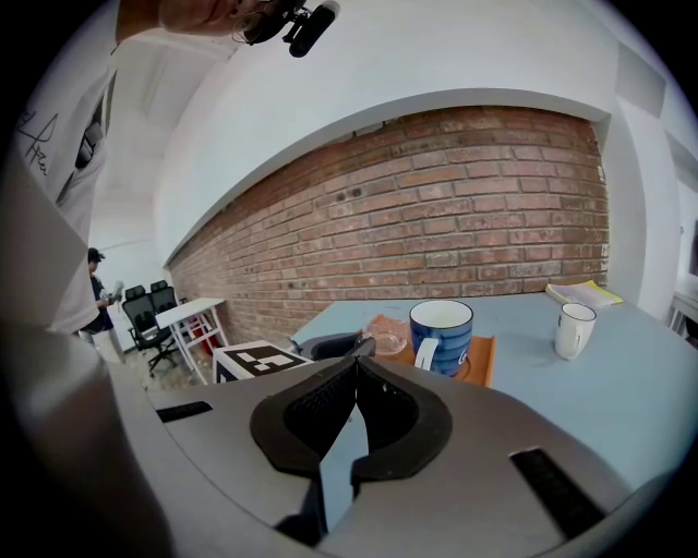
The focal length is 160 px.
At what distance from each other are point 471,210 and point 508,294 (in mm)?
333

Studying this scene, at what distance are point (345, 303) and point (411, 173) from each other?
1.878 feet

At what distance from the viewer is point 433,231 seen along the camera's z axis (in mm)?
529

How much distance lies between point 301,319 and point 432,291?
0.704m

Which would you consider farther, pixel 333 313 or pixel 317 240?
pixel 317 240

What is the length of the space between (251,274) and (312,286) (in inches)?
20.47

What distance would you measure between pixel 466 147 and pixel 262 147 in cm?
79.0

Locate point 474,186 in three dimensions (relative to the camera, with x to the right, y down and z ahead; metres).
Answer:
(0.392, -0.304, 0.433)

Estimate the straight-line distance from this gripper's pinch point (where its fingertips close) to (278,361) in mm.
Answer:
58

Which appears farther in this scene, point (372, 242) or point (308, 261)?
point (308, 261)

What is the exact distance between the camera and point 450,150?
16.76 inches

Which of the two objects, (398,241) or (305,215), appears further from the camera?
(305,215)

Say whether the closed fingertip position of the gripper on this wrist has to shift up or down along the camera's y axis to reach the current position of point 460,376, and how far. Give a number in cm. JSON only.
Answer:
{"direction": "down", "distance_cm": 7.6}

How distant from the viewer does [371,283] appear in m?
0.675

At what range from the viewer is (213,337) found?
1.713 m

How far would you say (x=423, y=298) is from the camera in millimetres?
607

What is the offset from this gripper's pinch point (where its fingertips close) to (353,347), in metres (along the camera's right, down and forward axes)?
(0.004, 0.044, 0.119)

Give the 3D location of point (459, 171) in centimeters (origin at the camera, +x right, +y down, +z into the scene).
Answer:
(34.4, -35.7, 43.8)

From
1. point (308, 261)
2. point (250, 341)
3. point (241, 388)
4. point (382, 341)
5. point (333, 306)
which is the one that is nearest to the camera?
point (241, 388)

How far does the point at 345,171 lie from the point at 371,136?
0.168 m

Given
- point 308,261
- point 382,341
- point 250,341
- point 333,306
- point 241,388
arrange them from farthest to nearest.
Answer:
point 250,341 → point 308,261 → point 333,306 → point 382,341 → point 241,388

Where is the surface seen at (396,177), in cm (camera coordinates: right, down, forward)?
(14.4, -36.3, 52.4)

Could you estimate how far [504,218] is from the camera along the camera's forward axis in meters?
0.420

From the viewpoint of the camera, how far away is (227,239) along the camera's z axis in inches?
40.10

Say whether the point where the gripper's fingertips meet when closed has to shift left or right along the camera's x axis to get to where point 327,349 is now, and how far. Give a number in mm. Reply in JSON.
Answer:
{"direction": "left", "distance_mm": 33}

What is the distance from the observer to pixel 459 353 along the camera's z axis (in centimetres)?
16.3

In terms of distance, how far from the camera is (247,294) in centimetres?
108.5
